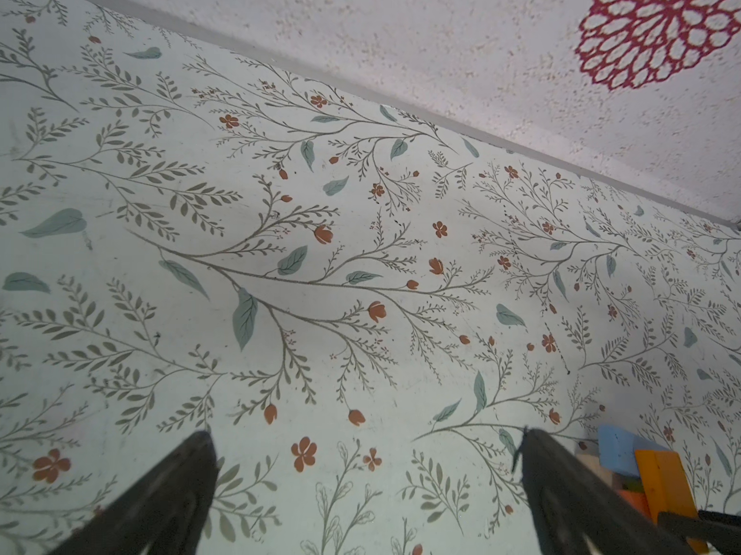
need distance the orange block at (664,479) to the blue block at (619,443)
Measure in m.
0.030 meters

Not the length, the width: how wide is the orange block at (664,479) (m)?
0.032 meters

